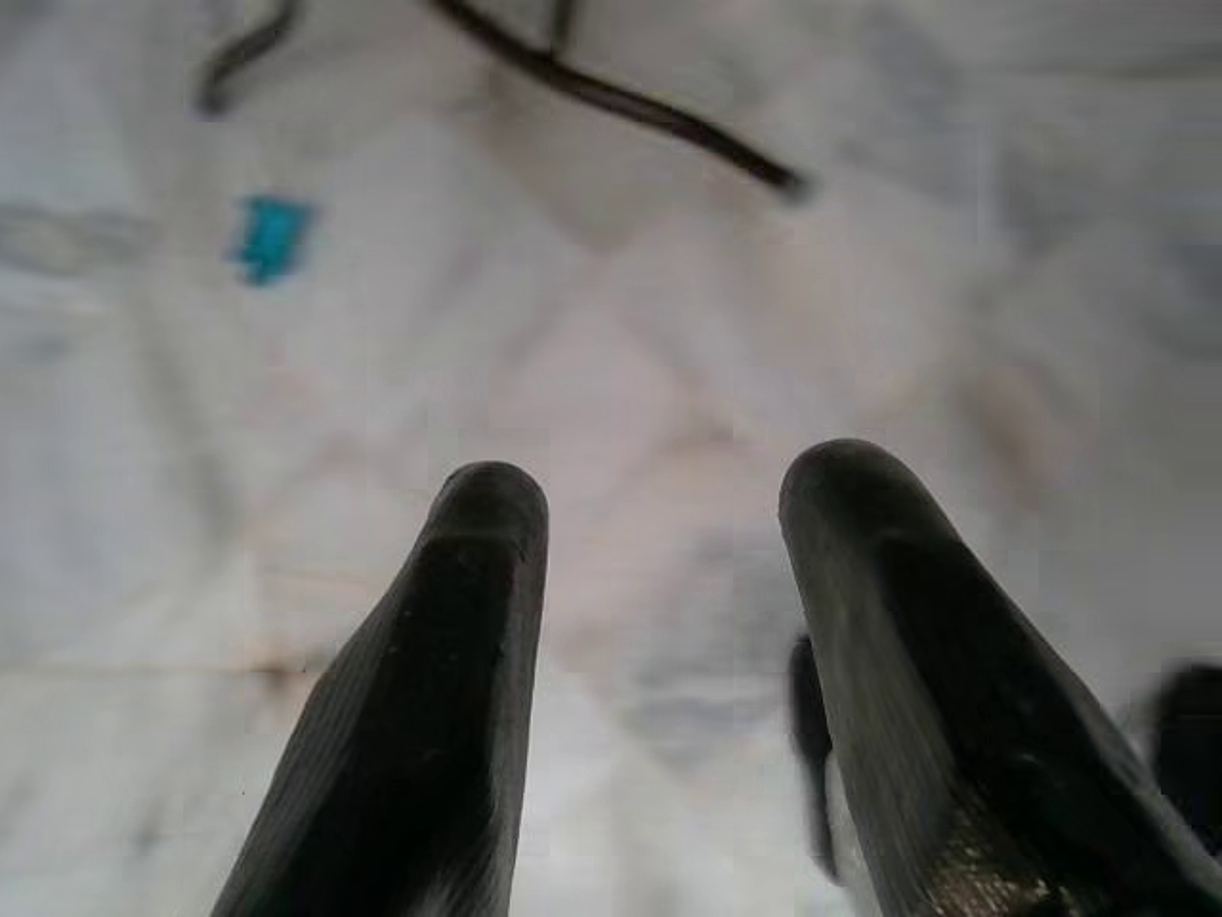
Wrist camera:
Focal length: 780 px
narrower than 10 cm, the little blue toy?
Yes
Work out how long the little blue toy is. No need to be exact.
9 cm
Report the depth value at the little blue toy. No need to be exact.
79 cm
